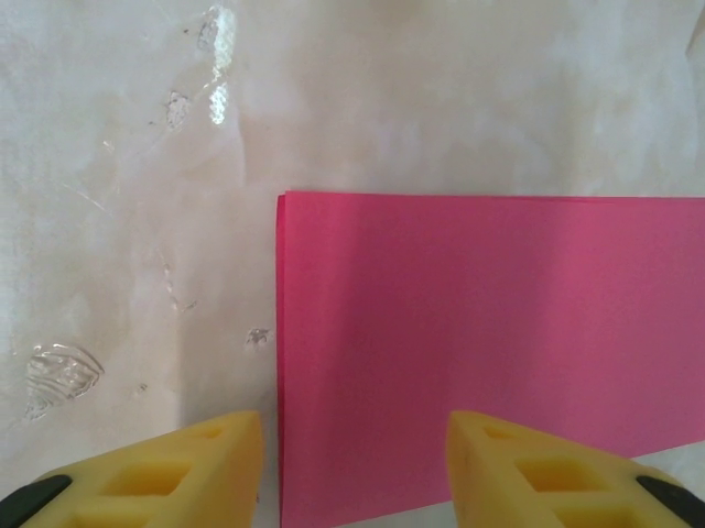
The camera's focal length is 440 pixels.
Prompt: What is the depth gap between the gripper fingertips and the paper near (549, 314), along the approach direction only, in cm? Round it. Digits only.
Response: 5

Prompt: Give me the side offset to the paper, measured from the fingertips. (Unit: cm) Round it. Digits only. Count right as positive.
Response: 6

